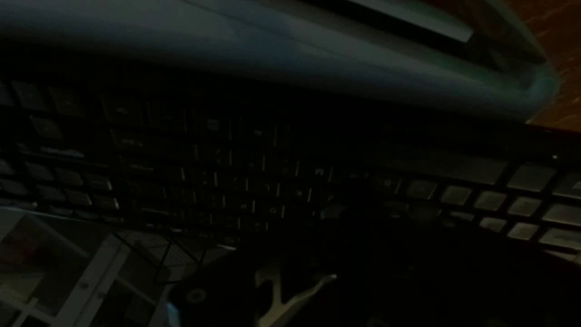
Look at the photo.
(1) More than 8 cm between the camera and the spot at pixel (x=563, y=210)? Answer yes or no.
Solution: yes
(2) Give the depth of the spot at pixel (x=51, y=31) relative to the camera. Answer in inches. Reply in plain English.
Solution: Seen from the camera, the spot at pixel (x=51, y=31) lies at a depth of 6.5 in.
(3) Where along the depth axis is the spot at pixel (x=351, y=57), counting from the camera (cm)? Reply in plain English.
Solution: The spot at pixel (x=351, y=57) is at a depth of 15.5 cm.
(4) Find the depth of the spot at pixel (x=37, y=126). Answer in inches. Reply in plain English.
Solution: The spot at pixel (x=37, y=126) is at a depth of 7.5 in.
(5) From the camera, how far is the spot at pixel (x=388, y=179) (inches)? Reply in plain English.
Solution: The z-distance from the camera to the spot at pixel (x=388, y=179) is 7.2 in.
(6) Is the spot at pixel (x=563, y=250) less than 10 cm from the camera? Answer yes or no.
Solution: no
